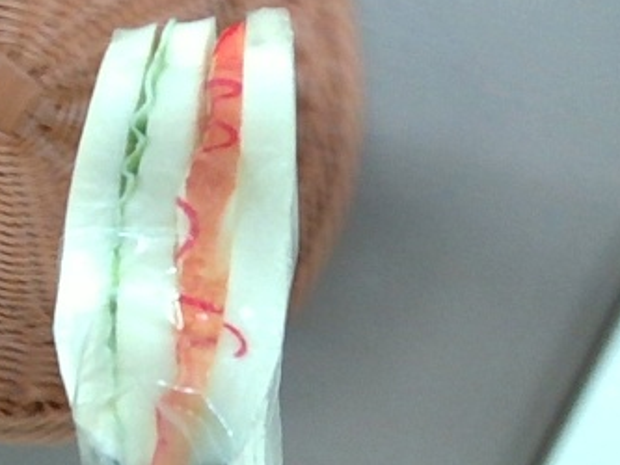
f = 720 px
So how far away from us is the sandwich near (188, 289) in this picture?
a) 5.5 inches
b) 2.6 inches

a

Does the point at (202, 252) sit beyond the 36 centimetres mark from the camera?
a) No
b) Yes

a

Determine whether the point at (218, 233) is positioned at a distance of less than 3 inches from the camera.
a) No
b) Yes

a

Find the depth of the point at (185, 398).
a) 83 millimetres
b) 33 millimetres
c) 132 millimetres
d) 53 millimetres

c

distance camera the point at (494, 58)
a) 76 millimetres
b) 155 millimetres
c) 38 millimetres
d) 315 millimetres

d

